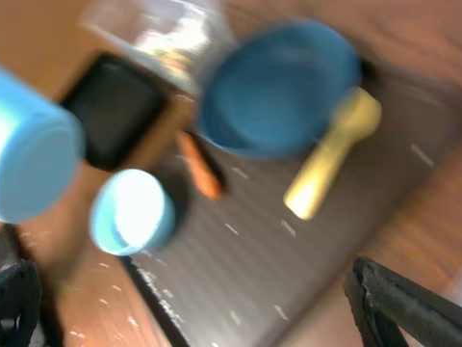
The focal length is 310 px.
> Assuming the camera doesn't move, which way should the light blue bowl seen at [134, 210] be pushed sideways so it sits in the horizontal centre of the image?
right
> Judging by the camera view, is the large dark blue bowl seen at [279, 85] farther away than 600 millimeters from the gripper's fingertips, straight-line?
no
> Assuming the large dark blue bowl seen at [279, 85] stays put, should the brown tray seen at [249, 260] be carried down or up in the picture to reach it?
up
